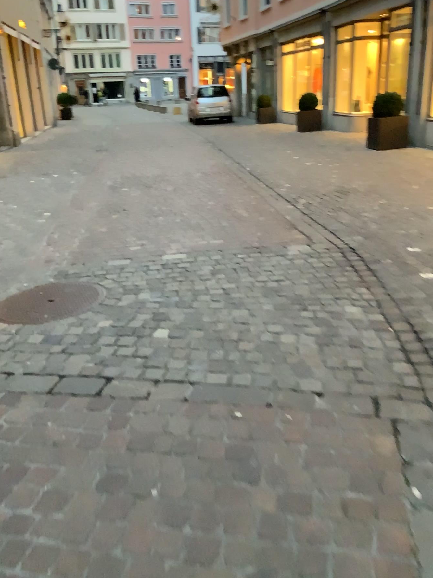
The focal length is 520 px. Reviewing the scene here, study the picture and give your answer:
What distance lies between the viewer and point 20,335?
117 inches

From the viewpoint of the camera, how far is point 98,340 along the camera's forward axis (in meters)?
2.84

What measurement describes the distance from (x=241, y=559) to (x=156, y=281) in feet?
7.82

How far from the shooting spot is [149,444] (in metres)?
1.96

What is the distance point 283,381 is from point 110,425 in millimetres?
786

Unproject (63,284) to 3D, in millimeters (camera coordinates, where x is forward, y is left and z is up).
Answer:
(3726, 1094, 36)

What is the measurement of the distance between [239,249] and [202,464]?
8.41 ft

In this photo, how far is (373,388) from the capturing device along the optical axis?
228 centimetres

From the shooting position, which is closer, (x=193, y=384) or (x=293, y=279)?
(x=193, y=384)

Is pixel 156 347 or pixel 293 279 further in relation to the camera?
pixel 293 279

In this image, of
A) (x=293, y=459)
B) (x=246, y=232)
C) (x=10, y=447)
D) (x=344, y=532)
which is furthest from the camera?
(x=246, y=232)

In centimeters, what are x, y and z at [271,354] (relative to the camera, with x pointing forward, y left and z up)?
(260, -27, -33)

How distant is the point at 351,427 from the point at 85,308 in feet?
6.19

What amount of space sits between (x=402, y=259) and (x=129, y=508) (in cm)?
289

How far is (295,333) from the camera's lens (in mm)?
2807

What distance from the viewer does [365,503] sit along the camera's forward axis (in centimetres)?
165

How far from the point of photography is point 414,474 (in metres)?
1.77

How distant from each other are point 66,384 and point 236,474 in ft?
3.35

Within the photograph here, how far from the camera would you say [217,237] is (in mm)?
4516

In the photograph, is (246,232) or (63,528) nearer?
(63,528)

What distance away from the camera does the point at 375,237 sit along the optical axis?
172 inches

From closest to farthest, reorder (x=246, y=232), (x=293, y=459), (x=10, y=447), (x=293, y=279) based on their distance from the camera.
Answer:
(x=293, y=459) < (x=10, y=447) < (x=293, y=279) < (x=246, y=232)

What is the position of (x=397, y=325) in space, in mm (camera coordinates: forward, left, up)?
(2866, -1005, -202)
